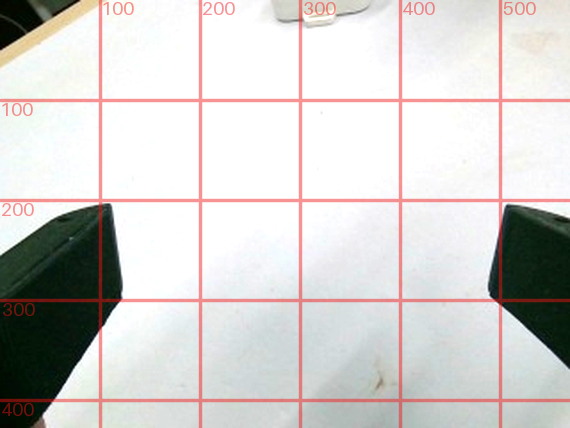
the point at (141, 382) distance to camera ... 15.5 cm
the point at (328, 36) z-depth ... 25.8 cm
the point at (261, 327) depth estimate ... 15.8 cm
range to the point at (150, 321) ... 16.9 cm
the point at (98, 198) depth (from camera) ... 21.8 cm
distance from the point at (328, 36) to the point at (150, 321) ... 20.8 cm
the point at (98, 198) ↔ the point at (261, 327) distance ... 12.6 cm
